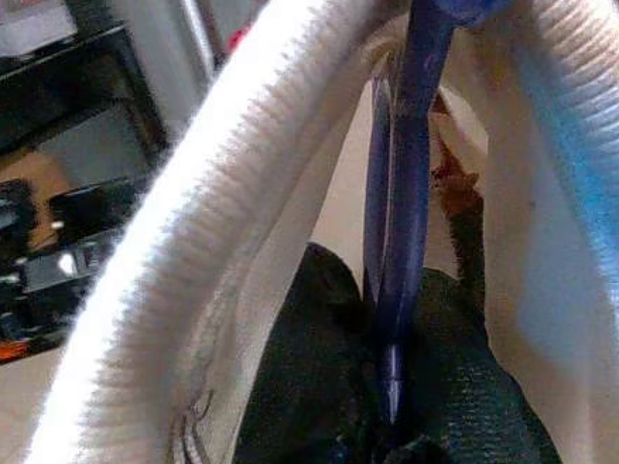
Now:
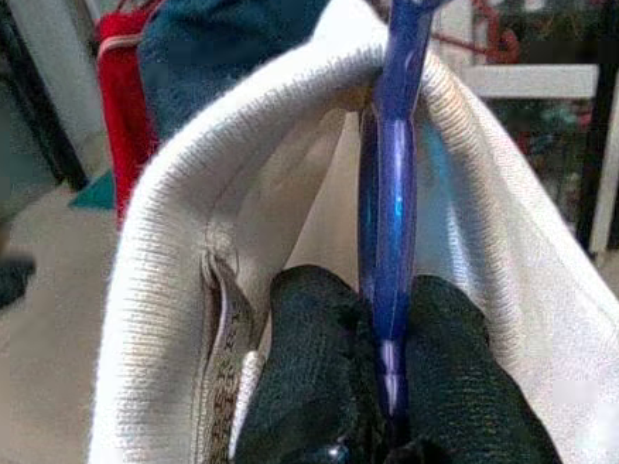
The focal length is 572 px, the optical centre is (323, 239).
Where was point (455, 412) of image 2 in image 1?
on the gripper
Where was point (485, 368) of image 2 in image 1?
on the gripper
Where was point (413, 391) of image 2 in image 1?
on the gripper
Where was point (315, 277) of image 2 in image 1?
on the gripper
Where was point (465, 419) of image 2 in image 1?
on the gripper
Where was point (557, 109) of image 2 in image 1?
out of view
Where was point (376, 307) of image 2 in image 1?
on the gripper
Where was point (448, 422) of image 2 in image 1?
on the gripper
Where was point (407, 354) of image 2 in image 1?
on the gripper
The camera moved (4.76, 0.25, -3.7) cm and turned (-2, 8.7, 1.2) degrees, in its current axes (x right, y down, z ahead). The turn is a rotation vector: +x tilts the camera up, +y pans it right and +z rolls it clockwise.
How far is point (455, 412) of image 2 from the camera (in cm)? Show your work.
Match in image 1: it moves with the camera, so can't triangulate
Depth ≈ 6.3 cm
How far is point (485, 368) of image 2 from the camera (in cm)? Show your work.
Match in image 1: it moves with the camera, so can't triangulate
Depth ≈ 7.0 cm
